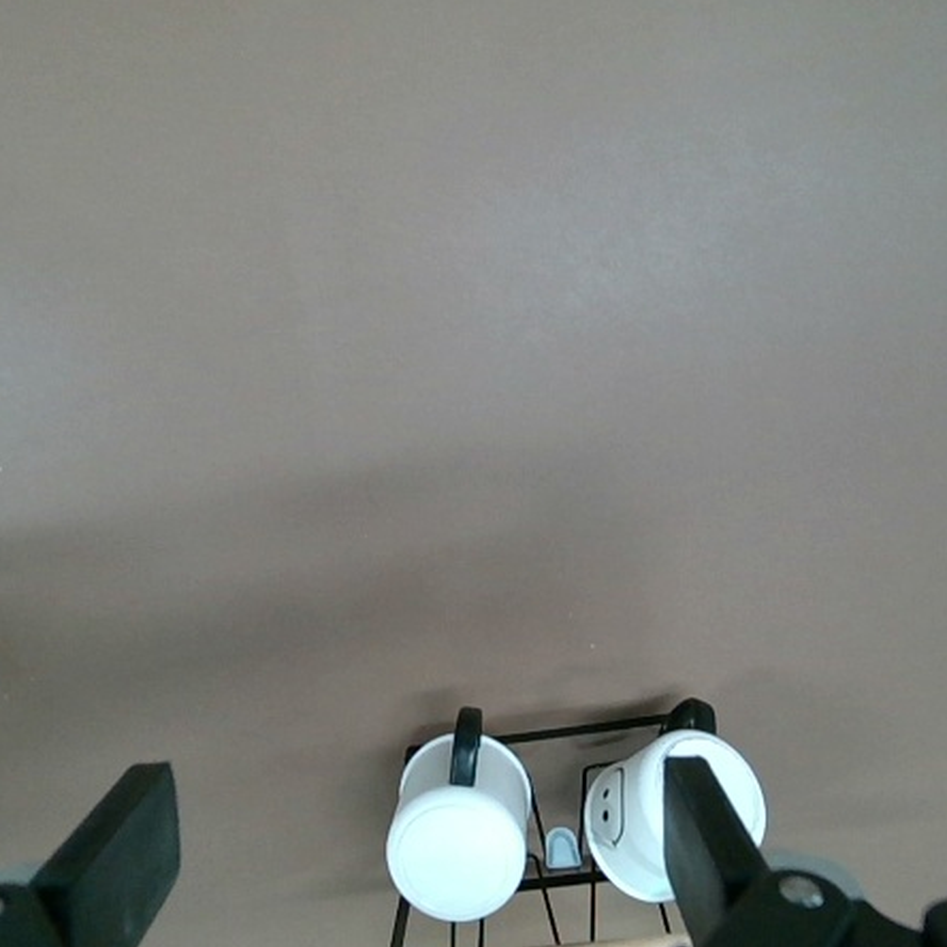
In the wrist camera, up or down from the end effector centerline, how far is the cup at <459, 826>? (in cm)
=> In the gripper frame, the vertical correction needed to align with the cup at <459, 826> is 19.8 cm down.
In the direction the gripper is pointing, how far off is the cup at <459, 826>? (in cm)
=> The gripper's remaining advance to be level with the cup at <459, 826> is 32.5 cm.
side-to-side offset of the cup at <459, 826> from fingertips
(in cm)
=> For the fingers to line up with the cup at <459, 826>, the hand should shift 0.3 cm right.
